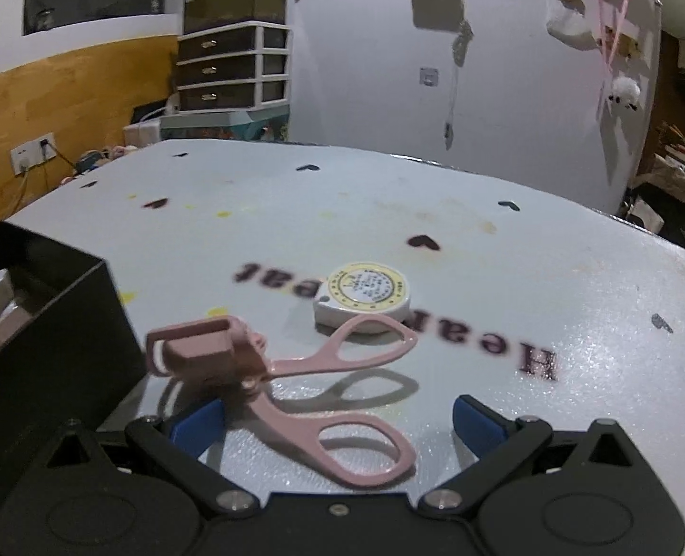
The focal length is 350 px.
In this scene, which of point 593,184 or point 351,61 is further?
point 351,61

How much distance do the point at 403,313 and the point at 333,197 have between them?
0.196 meters

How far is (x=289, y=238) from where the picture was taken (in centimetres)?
28.5

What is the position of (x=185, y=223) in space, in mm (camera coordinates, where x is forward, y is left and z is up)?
(307, 146, 53)

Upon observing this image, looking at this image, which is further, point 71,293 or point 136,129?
point 136,129

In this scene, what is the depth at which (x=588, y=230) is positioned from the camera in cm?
34.3

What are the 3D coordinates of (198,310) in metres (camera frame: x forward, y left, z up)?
(0.205, 0.089, -0.019)

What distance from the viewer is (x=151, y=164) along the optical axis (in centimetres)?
49.0

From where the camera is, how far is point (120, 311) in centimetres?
13.6

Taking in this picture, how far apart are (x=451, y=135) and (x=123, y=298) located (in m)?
0.985

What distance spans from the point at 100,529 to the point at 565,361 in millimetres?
224

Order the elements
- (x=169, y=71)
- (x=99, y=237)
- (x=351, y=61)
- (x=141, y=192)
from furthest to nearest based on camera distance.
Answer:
(x=169, y=71)
(x=351, y=61)
(x=141, y=192)
(x=99, y=237)

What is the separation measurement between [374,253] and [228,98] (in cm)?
93.0

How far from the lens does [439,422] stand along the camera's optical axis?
0.147 meters

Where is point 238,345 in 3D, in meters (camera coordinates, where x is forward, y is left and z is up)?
(0.136, 0.042, -0.027)

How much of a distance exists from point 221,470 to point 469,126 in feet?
3.421

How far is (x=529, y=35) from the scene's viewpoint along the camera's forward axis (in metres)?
0.698

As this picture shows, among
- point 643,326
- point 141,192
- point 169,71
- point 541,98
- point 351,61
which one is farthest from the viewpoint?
point 169,71

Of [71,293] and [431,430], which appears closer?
[71,293]

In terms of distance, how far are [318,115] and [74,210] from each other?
906 millimetres

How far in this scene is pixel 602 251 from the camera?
0.304m

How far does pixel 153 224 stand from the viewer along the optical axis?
308mm

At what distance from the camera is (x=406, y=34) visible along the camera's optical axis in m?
0.847
